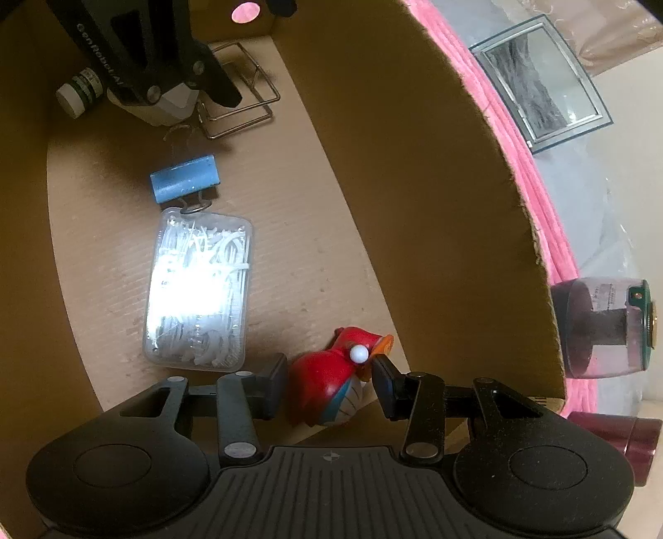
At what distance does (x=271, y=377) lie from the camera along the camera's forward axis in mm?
103

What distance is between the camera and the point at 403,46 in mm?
113

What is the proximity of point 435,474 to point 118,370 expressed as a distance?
177mm

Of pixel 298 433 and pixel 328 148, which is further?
pixel 328 148

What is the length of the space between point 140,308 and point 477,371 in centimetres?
19.5

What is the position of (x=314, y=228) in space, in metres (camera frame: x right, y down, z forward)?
(-0.010, -0.039, 0.205)

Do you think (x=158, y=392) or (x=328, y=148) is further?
(x=328, y=148)

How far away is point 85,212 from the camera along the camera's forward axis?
0.15 metres

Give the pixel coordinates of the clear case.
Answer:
[199, 290]

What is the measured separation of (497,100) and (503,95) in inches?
2.41

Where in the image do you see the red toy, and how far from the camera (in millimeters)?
(332, 386), 129 millimeters

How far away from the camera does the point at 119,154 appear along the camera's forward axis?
0.523 feet

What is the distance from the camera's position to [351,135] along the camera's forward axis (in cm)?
18.0

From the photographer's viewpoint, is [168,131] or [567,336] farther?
[567,336]

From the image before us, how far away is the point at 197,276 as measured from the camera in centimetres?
15.4

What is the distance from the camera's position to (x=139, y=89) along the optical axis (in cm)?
8.2

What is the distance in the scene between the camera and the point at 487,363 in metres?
0.14

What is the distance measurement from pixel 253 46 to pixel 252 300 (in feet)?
0.72

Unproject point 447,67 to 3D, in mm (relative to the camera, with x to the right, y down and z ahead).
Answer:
(50, -94, 102)
